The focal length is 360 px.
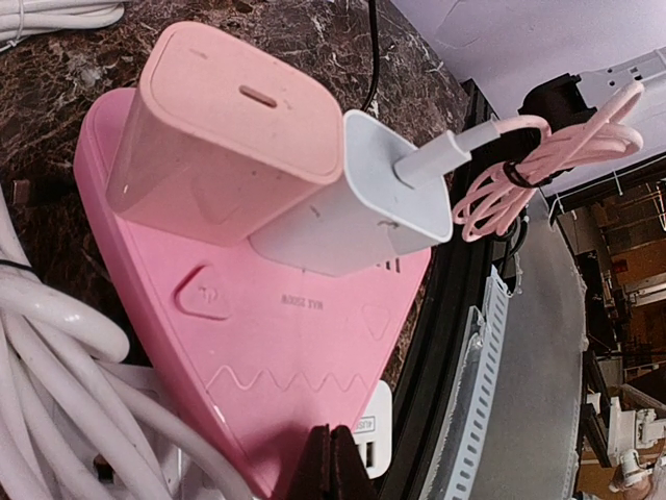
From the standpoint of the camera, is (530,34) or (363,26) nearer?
(363,26)

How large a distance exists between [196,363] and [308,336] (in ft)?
0.119

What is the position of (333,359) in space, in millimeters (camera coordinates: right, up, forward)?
(3, -34, 109)

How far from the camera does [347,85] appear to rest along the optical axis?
0.871 ft

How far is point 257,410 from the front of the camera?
0.286 ft

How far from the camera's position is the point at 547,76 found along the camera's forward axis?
0.462 metres

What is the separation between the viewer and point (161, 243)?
0.083 meters

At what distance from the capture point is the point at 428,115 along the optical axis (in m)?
0.346

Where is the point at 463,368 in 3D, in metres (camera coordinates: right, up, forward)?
(0.111, -0.092, 0.259)

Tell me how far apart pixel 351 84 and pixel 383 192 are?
0.227 metres

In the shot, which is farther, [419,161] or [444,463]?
[444,463]

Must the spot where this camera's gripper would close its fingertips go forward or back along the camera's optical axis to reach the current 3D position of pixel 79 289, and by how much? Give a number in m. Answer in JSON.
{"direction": "forward", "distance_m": 0.023}

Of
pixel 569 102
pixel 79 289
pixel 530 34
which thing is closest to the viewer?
pixel 79 289

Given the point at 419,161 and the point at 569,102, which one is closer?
the point at 419,161

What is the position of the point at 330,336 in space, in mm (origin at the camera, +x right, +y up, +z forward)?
(2, -27, 111)

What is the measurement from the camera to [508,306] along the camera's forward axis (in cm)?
34.4

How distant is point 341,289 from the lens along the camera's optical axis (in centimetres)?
12.0

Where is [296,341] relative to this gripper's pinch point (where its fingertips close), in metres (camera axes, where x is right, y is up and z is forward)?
(-0.011, 0.028, 0.009)

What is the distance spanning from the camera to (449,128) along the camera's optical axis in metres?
0.371

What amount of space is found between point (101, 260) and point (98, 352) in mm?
68

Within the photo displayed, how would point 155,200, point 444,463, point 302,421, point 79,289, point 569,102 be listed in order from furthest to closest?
point 569,102, point 444,463, point 79,289, point 302,421, point 155,200

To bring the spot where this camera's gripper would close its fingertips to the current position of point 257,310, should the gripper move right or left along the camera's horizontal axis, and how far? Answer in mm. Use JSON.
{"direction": "left", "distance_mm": 21}

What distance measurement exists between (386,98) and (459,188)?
11.3 centimetres

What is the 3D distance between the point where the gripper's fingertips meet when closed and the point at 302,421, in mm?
10

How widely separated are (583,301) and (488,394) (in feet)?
1.829

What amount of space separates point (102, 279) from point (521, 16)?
24.02 inches

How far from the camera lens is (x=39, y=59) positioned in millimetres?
117
